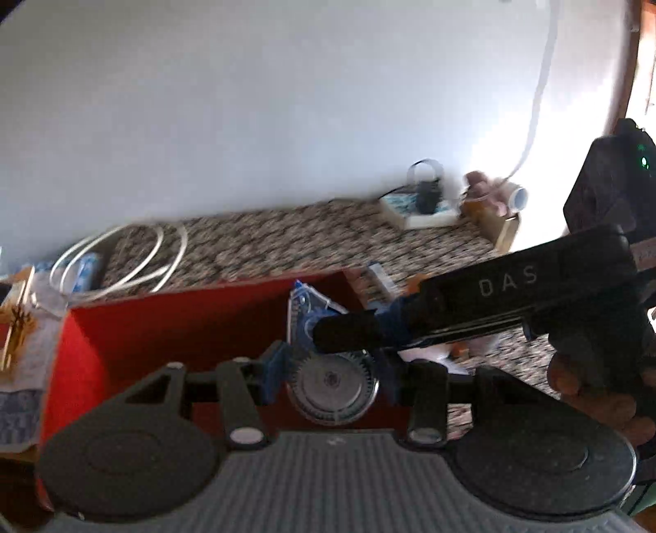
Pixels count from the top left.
- What's the range from the camera to the spot at <215, 287> (millimetres)?
= 252
- depth of the spot at <428, 410>
(in millimetres)
= 71
- What is the Euclidean distance between the spot at <414, 137> and the spot at <165, 356> (millimetres)?
= 646
- In terms of distance to the camera, which is greater: the spot at <165, 329> or the spot at <444, 30>?
= spot at <444, 30>
- How far back from the lens is the spot at <414, 137> (millimetres)?
= 637
- Could you check which is nearer to the camera, the spot at <165, 356> or the spot at <134, 136>?
= spot at <165, 356>
- In the actual world, the spot at <428, 410> is how far from the spot at <134, 136> (millimetres)?
= 620
